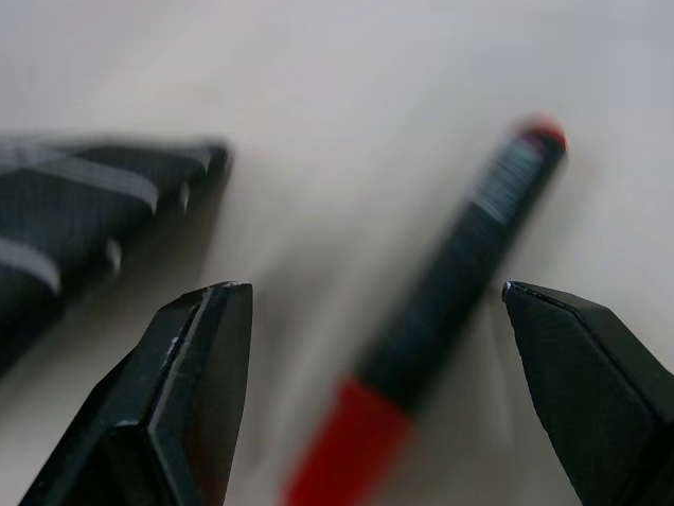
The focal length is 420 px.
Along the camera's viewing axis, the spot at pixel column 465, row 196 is 132 mm out.
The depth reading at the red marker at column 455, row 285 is 106 mm.
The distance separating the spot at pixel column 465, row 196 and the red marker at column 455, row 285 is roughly 39 mm.
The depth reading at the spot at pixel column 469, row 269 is 108 mm.
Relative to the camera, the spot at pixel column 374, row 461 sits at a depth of 90 mm.
